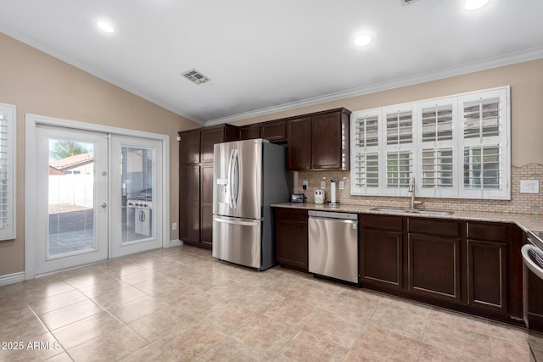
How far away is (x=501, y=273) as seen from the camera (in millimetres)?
2232

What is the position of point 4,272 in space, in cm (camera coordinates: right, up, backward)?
(-323, -111, -315)

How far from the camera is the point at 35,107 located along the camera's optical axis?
3354 mm

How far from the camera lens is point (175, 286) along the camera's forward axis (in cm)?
309

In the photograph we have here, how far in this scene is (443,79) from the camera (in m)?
3.06

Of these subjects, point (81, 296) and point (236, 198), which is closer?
point (81, 296)

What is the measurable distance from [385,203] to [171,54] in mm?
3384

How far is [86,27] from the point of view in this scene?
9.81 ft

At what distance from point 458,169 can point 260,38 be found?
2658 mm

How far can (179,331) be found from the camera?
7.06 feet

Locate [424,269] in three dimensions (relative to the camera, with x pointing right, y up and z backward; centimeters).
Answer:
(152, -88, -259)

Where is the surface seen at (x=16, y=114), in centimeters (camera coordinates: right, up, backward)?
(-315, 82, -321)

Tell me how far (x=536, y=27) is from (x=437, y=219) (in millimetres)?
1944

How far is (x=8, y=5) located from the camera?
9.11 ft

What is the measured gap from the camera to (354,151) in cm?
362

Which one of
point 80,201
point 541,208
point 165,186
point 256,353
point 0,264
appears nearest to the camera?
point 256,353

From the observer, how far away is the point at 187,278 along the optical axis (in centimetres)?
333

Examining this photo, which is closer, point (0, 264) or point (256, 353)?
point (256, 353)

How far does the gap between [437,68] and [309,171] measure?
2.06 metres

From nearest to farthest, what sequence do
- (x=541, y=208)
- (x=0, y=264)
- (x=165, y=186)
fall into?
(x=541, y=208), (x=0, y=264), (x=165, y=186)

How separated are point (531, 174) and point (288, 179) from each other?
2.79 meters

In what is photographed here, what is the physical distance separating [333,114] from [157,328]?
310cm

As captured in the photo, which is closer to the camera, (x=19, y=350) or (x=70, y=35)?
(x=19, y=350)
